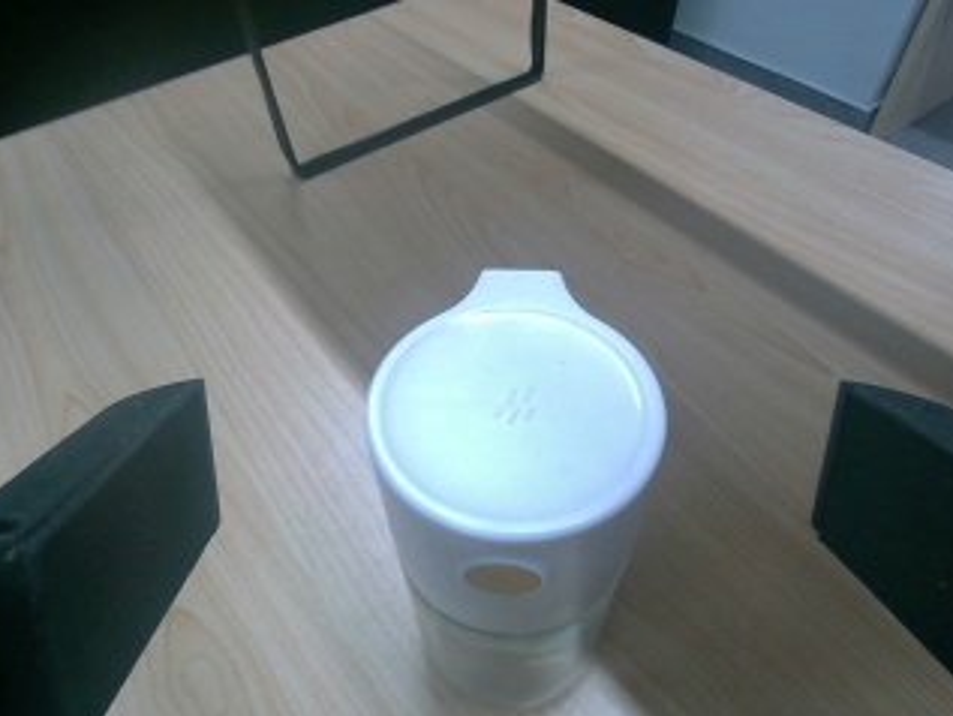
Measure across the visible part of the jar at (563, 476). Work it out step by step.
Actual size: about 7.8 cm
Edges: (390, 518), (661, 453)
Apparent size = sqrt((661 - 390)^2 + (518 - 453)^2) = 279 px
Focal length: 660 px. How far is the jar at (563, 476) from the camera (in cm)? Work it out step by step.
Distance = focal length * actual size / apparent size = 660 * 7.8 / 279 = 18.5 cm
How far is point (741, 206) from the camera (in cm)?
49.0
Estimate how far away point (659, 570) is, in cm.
31.0
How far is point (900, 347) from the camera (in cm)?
39.2
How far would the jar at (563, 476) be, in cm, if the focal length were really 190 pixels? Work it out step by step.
Distance = focal length * actual size / apparent size = 190 * 7.8 / 279 = 5.3 cm
